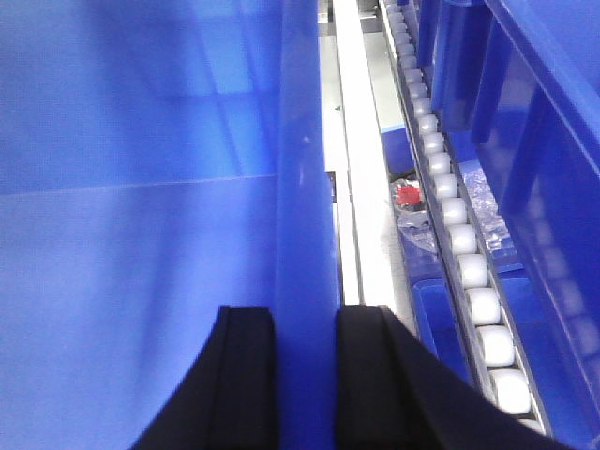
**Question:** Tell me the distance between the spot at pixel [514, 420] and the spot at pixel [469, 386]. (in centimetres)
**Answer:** 1.0cm.

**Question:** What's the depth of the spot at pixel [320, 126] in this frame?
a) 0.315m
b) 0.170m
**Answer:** b) 0.170m

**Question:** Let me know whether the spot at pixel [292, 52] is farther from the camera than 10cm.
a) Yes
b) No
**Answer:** a) Yes

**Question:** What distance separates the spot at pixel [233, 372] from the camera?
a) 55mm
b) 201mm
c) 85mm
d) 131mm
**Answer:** c) 85mm

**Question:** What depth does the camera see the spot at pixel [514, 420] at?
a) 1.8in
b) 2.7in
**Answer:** b) 2.7in

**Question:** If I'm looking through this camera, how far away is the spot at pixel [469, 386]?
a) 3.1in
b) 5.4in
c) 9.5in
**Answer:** a) 3.1in

